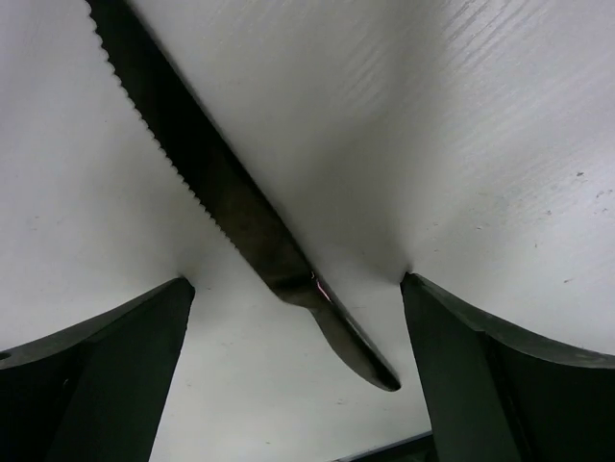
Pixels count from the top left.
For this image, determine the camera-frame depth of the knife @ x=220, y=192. The depth is 4.7 inches.
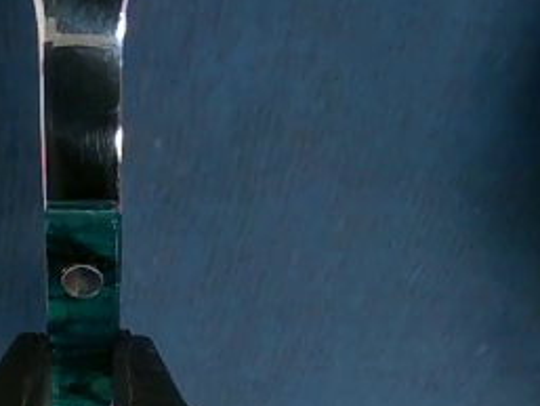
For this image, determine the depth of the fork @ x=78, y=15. The depth is 4.2 inches.
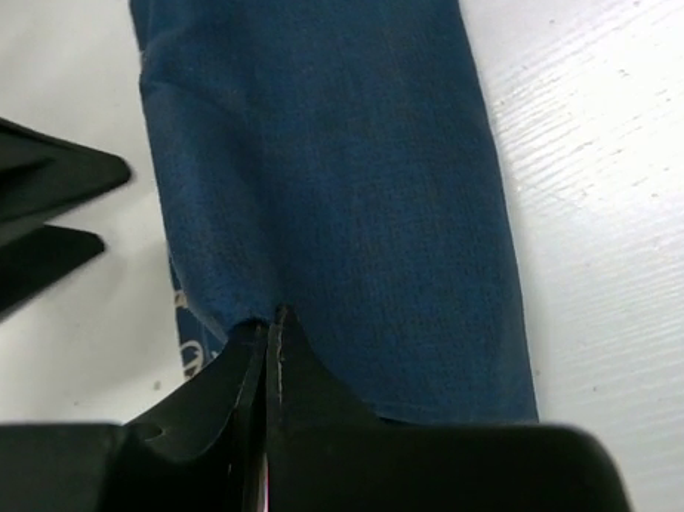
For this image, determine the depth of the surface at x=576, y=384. The depth is 9.0 inches.
